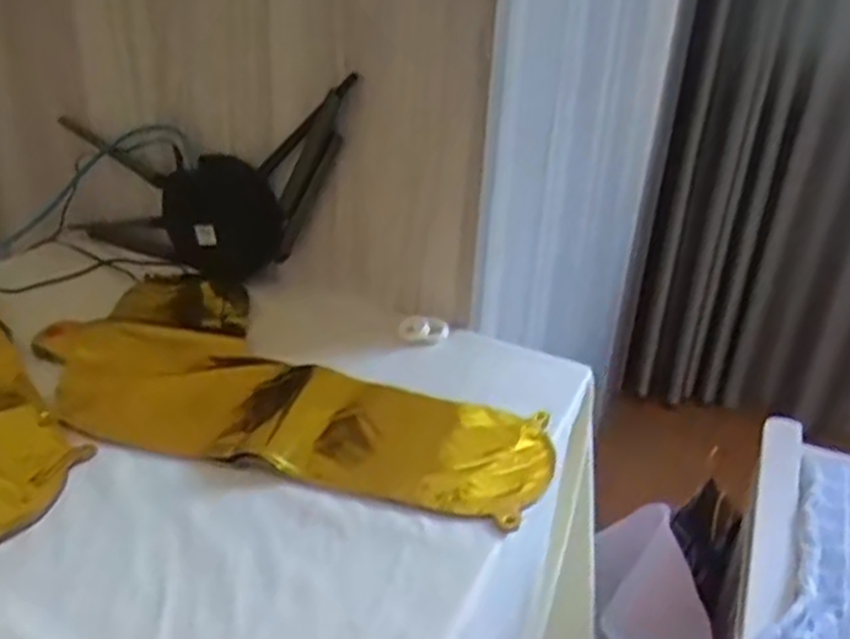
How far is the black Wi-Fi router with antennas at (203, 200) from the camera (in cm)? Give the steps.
Edges: (72, 227), (341, 145)
Real span ≈ 25.9 cm
Span in the image = √((341 - 72)² + (227 - 145)²) = 281 px
Focal length ≈ 800 px
Depth = focal length × real span / span in the image = 800 × 25.9 / 281 = 73.7 cm
